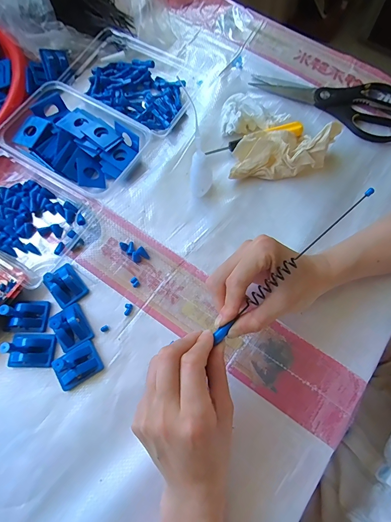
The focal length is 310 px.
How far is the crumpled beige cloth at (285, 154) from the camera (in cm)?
38.1
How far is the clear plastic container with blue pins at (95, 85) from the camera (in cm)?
43.1
